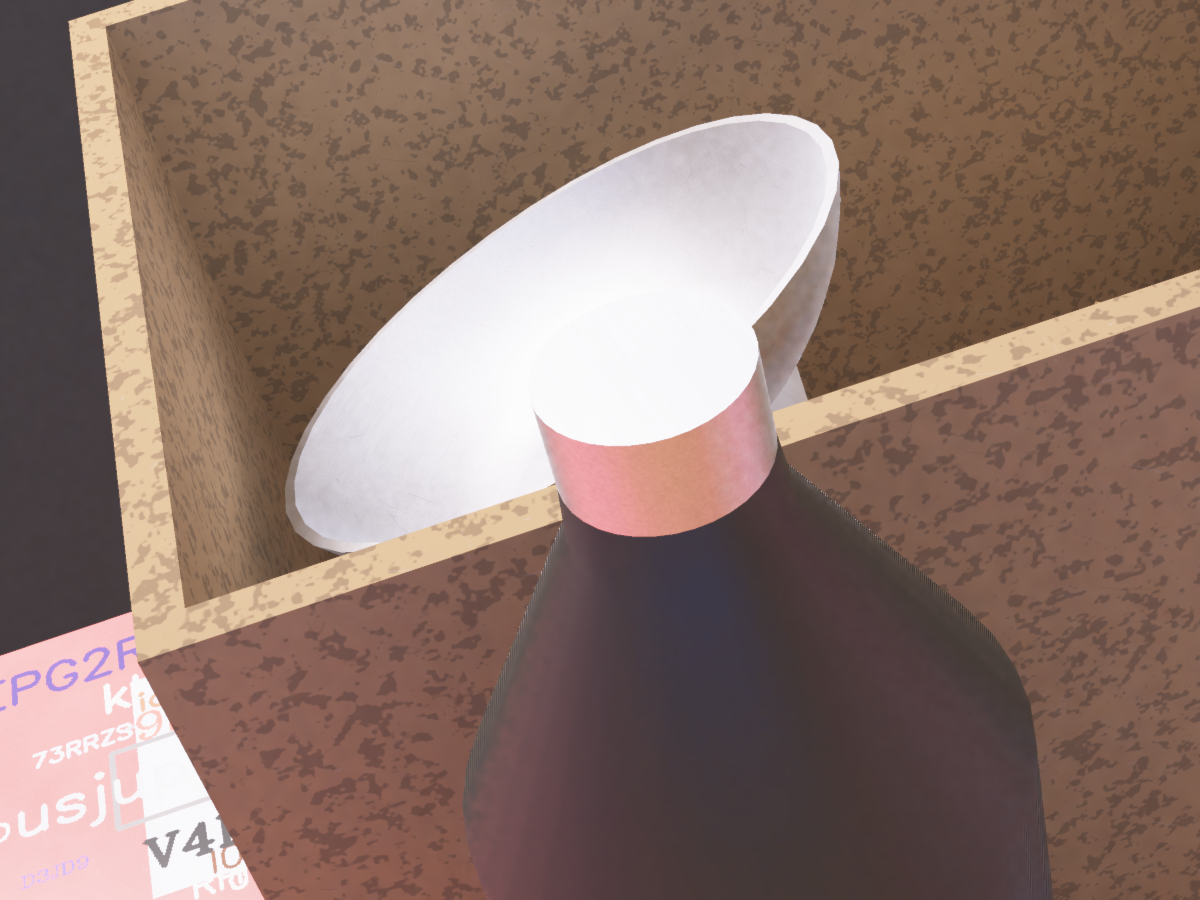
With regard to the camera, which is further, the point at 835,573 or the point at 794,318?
the point at 794,318

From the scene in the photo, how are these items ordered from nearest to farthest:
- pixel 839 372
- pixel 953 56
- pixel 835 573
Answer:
pixel 835 573
pixel 953 56
pixel 839 372

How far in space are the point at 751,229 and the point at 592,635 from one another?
0.28 meters

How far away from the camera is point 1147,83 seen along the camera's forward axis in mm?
665

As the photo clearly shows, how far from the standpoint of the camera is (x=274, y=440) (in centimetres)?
64.9

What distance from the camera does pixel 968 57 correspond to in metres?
0.64

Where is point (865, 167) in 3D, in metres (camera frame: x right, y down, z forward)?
(0.085, -0.090, 0.658)

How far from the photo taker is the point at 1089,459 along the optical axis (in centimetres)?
40.4

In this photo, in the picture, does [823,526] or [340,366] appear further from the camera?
[340,366]

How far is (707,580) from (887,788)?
1.59 inches

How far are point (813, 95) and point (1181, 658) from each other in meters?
0.25

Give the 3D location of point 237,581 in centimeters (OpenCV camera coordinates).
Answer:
(-8.2, 3.0, 46.4)

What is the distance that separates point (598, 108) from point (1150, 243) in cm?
21.0

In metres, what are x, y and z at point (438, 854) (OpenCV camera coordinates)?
(-0.034, 0.084, 0.429)

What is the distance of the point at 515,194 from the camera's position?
63.1 cm

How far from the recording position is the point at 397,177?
24.31 inches

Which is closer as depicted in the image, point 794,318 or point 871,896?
point 871,896

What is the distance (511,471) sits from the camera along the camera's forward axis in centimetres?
54.6

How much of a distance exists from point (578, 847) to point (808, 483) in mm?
60

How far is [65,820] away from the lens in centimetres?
65.3

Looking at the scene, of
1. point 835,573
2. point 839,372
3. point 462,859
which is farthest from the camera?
point 839,372

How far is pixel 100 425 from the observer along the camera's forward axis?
1084 mm

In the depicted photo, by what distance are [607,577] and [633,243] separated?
12.12 inches
